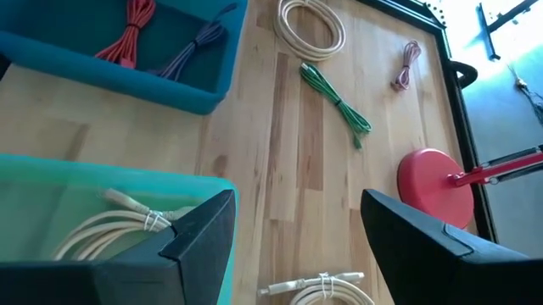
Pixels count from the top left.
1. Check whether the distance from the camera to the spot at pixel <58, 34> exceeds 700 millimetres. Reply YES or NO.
NO
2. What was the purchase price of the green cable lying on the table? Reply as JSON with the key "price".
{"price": "can't tell from the photo"}
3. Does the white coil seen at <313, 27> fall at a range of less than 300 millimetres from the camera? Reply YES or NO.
NO
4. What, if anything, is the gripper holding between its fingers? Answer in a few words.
Nothing, it's empty
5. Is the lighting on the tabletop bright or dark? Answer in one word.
Bright
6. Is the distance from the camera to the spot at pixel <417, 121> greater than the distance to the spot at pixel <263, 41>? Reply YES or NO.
YES
